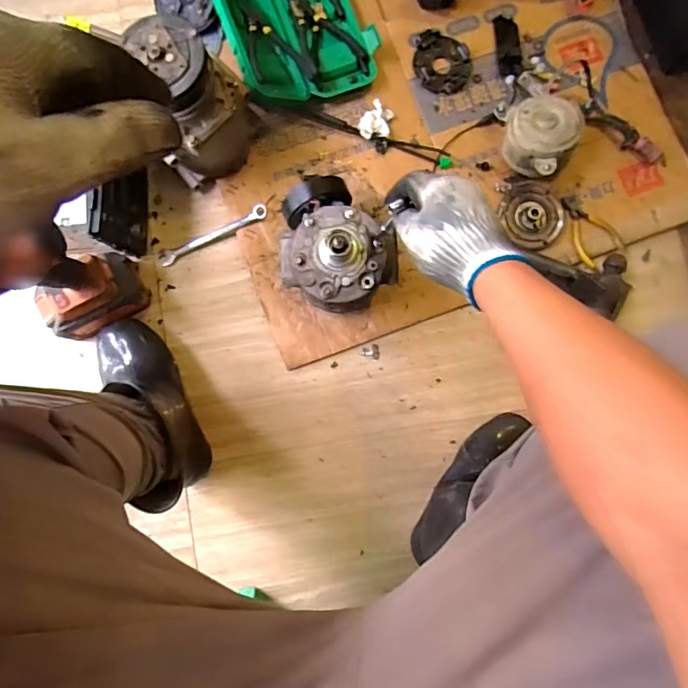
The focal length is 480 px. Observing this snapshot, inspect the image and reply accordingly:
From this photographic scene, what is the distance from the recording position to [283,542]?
26.61 inches

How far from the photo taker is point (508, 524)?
0.334m

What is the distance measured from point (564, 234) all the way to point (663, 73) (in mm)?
316

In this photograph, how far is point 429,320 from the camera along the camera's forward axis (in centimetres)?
70.5

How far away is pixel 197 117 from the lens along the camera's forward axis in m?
0.602

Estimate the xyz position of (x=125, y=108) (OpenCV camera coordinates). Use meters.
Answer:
(-0.089, -0.096, 0.194)

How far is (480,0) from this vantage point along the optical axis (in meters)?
0.753

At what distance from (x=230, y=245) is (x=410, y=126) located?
0.333m

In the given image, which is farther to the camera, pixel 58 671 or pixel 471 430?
pixel 471 430

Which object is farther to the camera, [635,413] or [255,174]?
[255,174]

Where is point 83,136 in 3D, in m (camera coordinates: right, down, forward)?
(-0.097, -0.077, 0.177)

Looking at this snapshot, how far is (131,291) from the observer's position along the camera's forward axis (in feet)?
2.116

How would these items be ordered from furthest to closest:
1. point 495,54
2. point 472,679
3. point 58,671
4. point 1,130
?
point 495,54 > point 472,679 > point 58,671 > point 1,130

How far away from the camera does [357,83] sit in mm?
732

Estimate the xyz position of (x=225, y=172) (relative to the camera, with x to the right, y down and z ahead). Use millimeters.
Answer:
(-177, -256, 710)

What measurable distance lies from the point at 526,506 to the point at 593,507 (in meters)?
0.080

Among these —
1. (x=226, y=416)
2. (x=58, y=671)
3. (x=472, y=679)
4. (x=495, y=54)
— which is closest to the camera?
(x=58, y=671)

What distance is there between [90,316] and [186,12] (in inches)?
19.43

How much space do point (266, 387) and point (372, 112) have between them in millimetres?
447

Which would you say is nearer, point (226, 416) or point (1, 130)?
point (1, 130)

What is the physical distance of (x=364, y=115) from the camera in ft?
2.399

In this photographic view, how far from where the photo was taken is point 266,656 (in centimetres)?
29.5

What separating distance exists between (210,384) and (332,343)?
0.608 feet
